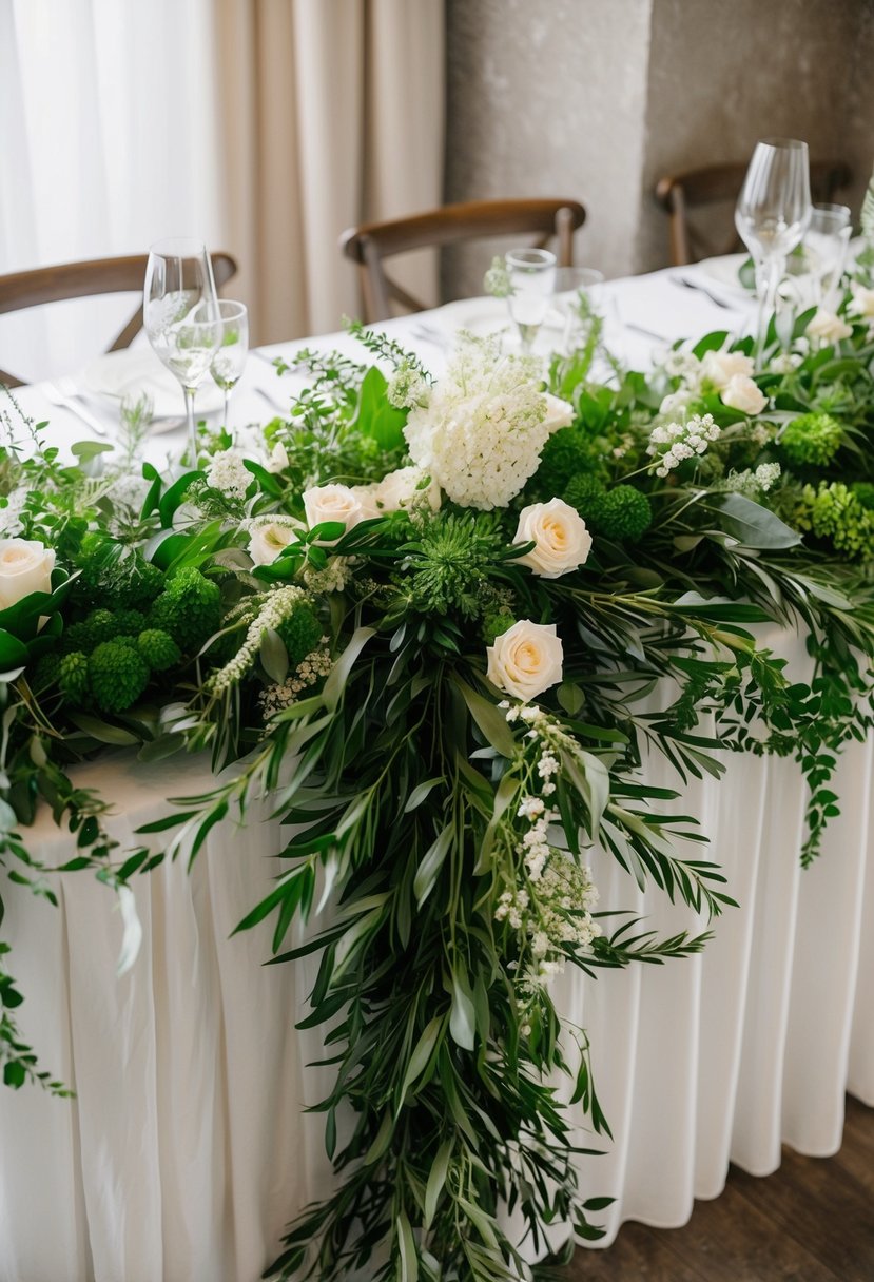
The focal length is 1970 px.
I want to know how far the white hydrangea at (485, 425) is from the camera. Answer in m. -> Approx. 1.503 m
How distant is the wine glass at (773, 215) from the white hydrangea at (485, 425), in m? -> Approx. 0.698 m
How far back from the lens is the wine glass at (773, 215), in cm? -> Approx. 205.9 cm
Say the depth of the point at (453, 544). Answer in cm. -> Approx. 151.2 cm
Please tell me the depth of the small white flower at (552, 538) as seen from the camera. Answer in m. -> Approx. 1.520 m
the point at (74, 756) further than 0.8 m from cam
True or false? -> True
